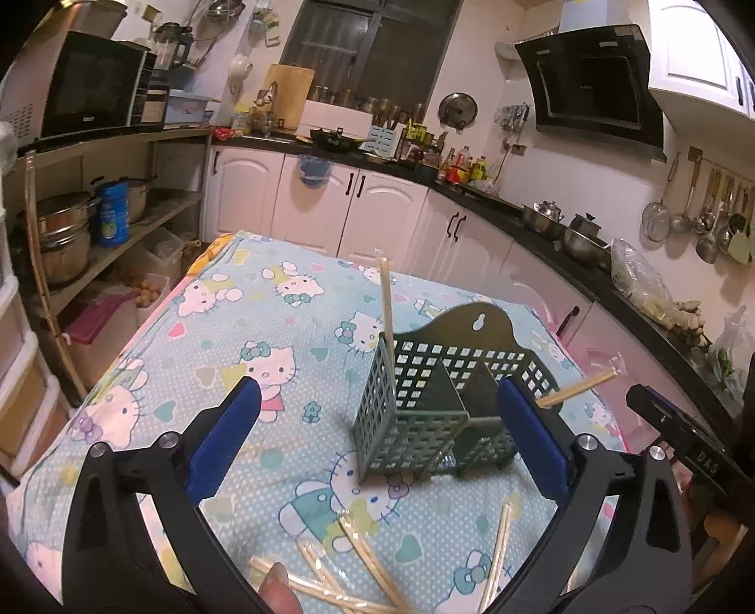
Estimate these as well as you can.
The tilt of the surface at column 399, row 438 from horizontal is 90 deg.
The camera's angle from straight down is 60 deg.
